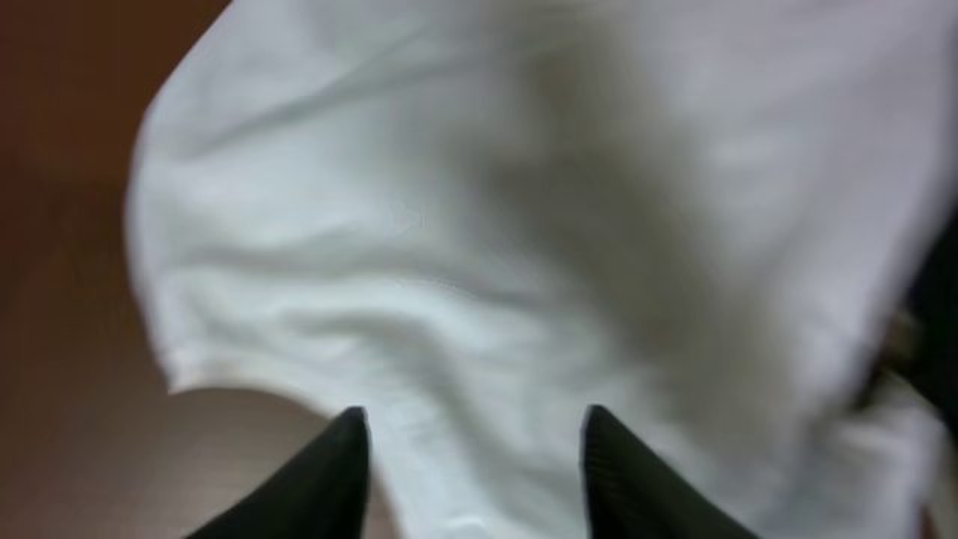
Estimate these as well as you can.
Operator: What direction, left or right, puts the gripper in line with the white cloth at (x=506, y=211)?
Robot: right
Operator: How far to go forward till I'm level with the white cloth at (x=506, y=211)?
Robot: 0.190 meters
